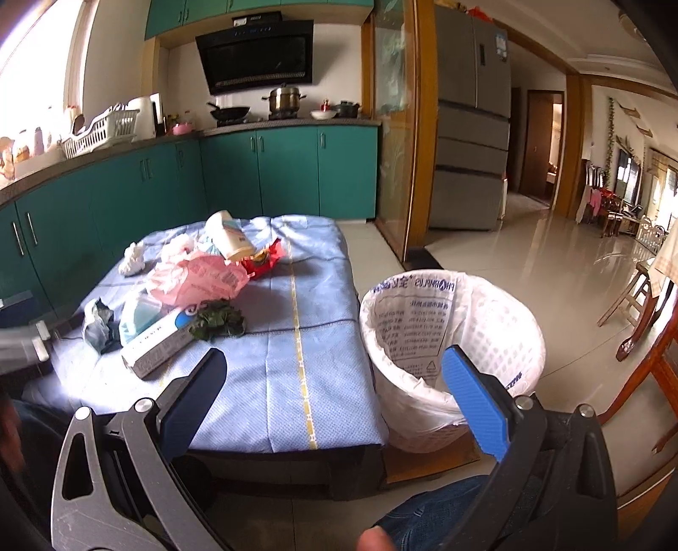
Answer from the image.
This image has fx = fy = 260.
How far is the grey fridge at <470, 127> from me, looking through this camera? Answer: 1483 millimeters, roughly.
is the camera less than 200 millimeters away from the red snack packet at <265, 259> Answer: No
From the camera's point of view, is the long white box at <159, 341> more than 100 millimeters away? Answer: Yes
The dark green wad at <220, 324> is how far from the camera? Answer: That's 291 millimeters.
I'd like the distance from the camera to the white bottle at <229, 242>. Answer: That's 399 millimeters.
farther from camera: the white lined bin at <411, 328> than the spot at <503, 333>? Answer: Yes
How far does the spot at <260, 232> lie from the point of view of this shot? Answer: I'd say 564 millimeters.
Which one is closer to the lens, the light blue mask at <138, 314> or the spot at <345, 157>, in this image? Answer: The light blue mask at <138, 314> is closer.
